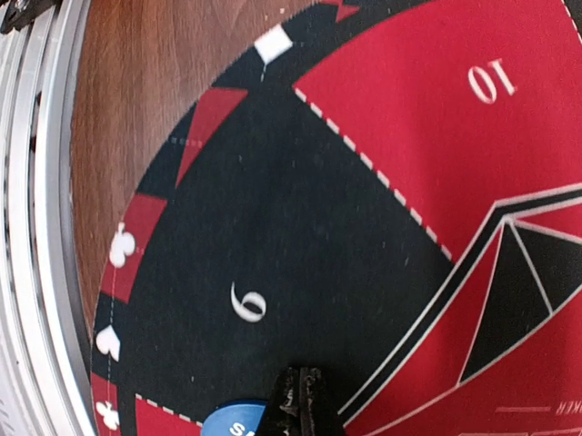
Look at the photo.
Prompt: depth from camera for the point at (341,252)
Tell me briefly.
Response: The camera is 3.7 in from the point at (341,252).

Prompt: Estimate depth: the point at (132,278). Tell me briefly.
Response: Roughly 4.1 in.

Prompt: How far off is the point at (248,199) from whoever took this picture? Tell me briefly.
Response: Estimated at 3.9 in.

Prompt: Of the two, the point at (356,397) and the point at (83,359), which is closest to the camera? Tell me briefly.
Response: Pretty sure it's the point at (356,397).

